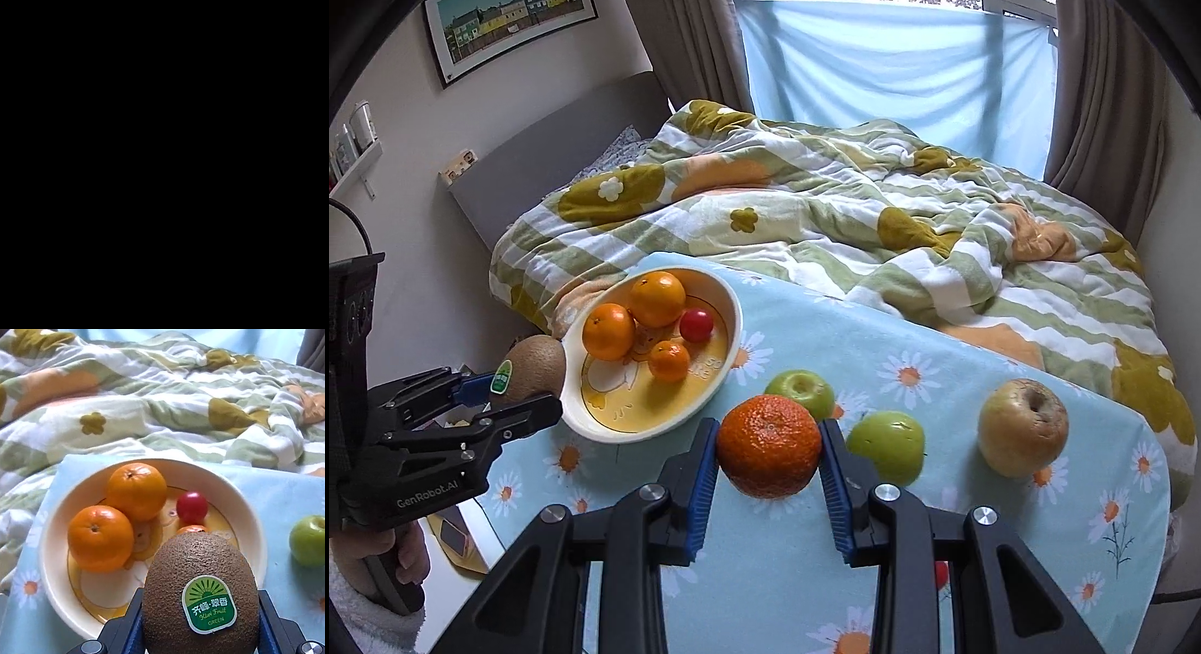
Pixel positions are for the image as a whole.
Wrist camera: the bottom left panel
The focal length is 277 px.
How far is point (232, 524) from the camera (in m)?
0.273
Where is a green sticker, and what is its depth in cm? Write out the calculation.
Pixel: (201, 605)
Edge pixels: (184, 612), (232, 595)
Size in the image = sqrt((232 - 184)**2 + (612 - 595)**2) = 51 px
Physical size ~ 1.8 cm
Depth = focal length * physical size / size in the image = 277 * 1.8 / 51 = 9.8 cm
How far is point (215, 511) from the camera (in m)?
0.285
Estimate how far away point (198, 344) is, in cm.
99.6
